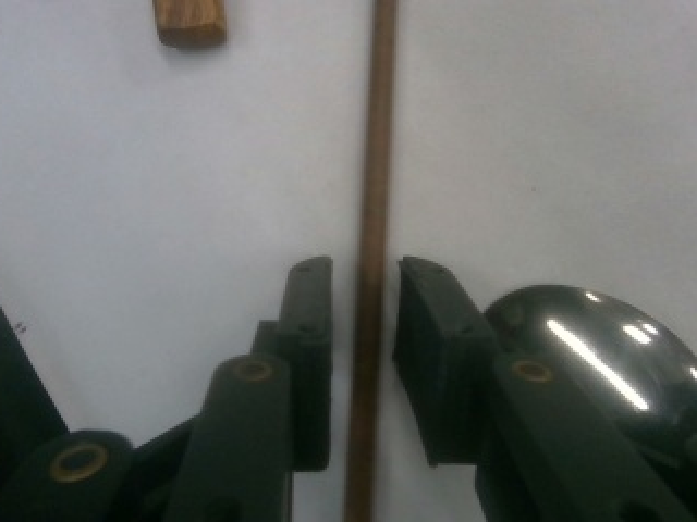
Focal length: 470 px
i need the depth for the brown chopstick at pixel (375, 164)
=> 11.5 cm
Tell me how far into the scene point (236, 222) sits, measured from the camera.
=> 11.5 cm
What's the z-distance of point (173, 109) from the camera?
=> 11.7 cm
